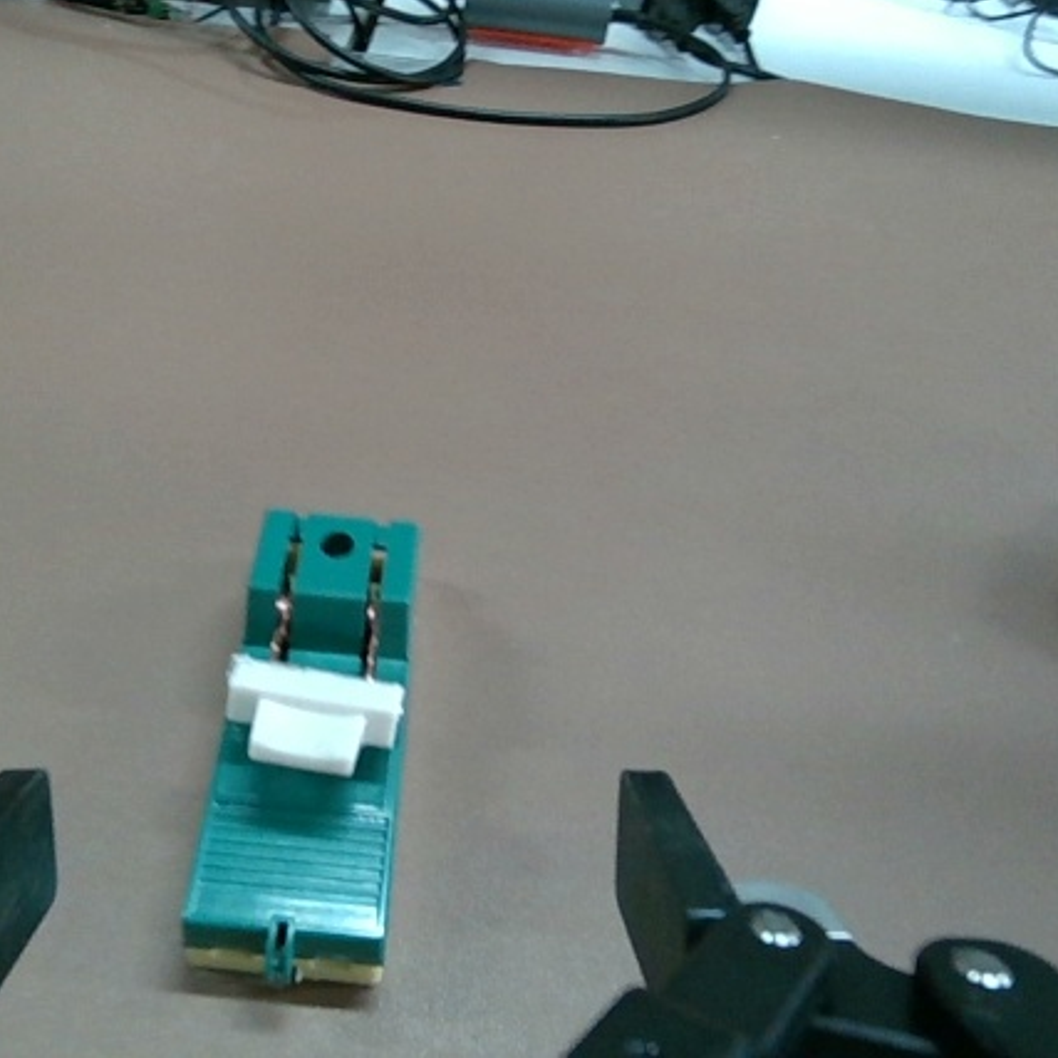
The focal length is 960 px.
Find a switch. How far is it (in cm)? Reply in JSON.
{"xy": [306, 761], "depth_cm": 20.1}
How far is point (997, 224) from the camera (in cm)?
48.3
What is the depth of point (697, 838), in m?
0.128
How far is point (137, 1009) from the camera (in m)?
0.210
